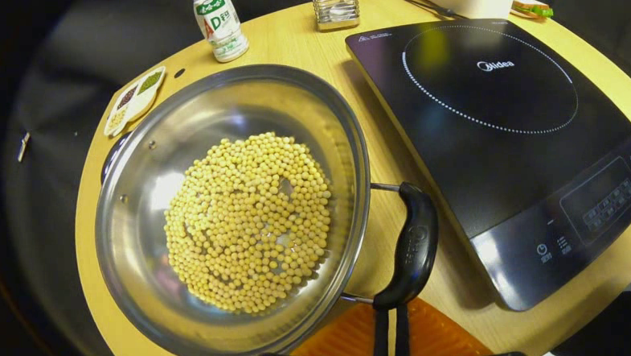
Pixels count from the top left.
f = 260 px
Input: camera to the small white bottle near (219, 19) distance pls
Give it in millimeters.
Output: about 330 millimeters
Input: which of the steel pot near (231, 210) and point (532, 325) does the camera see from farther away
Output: the steel pot near (231, 210)
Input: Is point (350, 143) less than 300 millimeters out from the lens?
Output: yes
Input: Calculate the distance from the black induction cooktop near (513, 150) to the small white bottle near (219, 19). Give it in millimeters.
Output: about 458 millimeters
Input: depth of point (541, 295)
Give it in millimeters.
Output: about 99 millimeters
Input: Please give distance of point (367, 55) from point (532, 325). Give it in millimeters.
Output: about 334 millimeters
